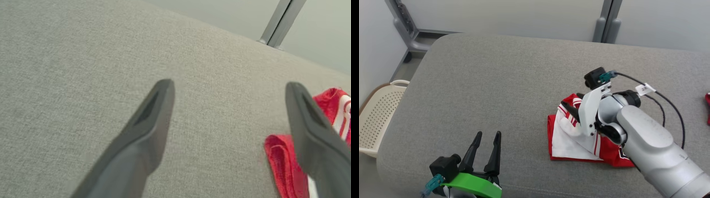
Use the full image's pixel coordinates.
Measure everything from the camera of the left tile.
Along the camera's viewing axis, point (x=70, y=109) is 26.7 centimetres out.
Straight-line distance, point (x=241, y=116) to point (x=232, y=183): 9.0 centimetres.
In the comparison between point (x=74, y=41) and point (x=232, y=183), the closer to the camera is point (x=232, y=183).
The estimated depth of point (x=187, y=80) from the camera is 34.2 centimetres.
The distance between the lens and point (x=241, y=116) is 32.0 centimetres.
From where the picture was taken, point (x=210, y=164) is about 26.3 centimetres away.
